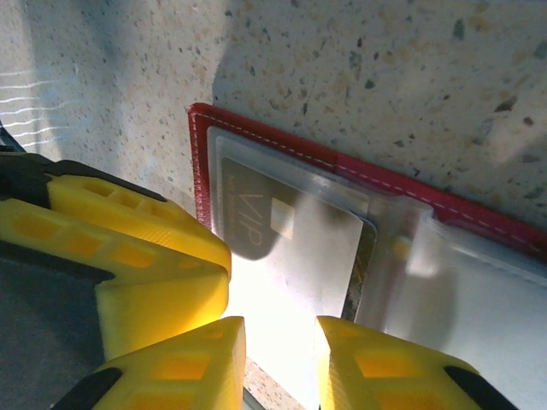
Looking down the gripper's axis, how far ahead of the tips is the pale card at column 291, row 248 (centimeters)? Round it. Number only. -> 2
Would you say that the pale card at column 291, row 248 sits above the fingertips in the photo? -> yes
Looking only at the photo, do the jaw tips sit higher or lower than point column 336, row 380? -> higher
